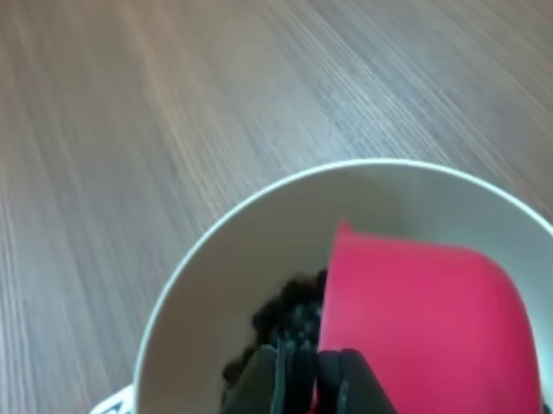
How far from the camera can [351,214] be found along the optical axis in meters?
0.263

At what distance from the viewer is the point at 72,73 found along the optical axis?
0.472 meters

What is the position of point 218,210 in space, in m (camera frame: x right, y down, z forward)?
(-0.035, 0.002, 0.376)

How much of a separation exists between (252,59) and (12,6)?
0.255m

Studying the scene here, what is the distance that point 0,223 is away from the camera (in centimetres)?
42.0

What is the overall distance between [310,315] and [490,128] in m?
0.166

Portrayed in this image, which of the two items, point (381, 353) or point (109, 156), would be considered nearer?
point (381, 353)

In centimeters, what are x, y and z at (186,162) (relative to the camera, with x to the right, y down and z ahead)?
(-5.8, -3.0, 40.1)

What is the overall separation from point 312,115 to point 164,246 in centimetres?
12.4

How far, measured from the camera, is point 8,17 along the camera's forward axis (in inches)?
20.90

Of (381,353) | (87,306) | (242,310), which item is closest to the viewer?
(381,353)

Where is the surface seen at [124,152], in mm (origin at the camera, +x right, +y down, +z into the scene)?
(-103, -38, 419)

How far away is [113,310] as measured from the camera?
36.4 cm

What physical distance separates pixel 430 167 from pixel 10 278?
28.5 centimetres

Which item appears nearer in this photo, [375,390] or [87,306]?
[375,390]

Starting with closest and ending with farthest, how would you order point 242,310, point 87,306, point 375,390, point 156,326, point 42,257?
point 375,390, point 156,326, point 242,310, point 87,306, point 42,257

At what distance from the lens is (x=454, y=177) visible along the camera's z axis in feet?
0.751

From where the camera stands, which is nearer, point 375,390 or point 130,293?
point 375,390

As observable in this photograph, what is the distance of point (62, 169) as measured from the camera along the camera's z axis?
428 mm

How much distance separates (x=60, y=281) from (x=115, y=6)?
0.789 ft

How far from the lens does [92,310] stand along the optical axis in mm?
368

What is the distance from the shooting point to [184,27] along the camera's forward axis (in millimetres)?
464

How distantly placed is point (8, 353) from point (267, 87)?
22.8 centimetres
